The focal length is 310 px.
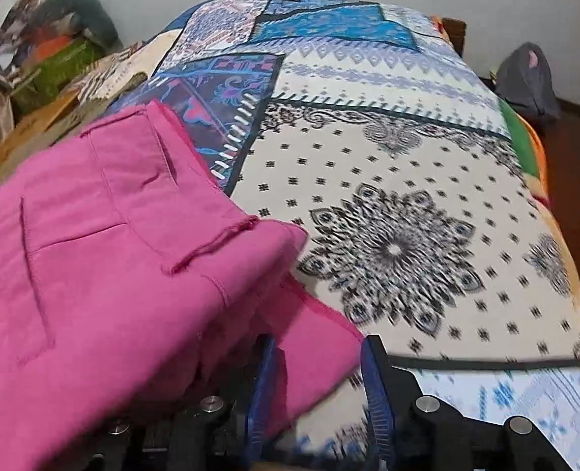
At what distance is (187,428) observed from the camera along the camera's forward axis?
0.209 feet

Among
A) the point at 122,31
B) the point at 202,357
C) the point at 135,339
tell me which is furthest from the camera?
the point at 122,31

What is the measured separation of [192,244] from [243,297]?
0.029 metres

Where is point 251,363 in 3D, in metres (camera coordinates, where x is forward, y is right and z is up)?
(0.092, -0.013, -0.040)

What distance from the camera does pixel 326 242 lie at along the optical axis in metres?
0.181

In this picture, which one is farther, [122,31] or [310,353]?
[122,31]

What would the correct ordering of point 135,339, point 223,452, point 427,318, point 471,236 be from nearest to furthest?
point 223,452
point 135,339
point 427,318
point 471,236

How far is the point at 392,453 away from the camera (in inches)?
2.32

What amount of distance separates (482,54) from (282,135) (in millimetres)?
1550

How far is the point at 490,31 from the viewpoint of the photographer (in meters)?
1.041

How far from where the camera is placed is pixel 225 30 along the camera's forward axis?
0.500 m

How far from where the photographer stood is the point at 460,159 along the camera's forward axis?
0.722 ft

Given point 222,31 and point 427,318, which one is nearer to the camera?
point 427,318

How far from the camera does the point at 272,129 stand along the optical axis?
0.819 ft

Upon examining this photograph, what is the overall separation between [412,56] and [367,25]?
120mm

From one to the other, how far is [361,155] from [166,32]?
2.033ft

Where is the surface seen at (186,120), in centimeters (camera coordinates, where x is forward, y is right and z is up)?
(25.6, -9.2, 10.3)

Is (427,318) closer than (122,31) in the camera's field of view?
Yes

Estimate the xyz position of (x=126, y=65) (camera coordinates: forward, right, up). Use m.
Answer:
(0.535, -0.350, 0.369)

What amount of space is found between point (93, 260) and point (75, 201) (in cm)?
4.8

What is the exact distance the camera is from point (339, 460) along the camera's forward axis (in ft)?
0.317

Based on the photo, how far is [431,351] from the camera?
13.5 centimetres

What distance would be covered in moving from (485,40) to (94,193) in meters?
1.685
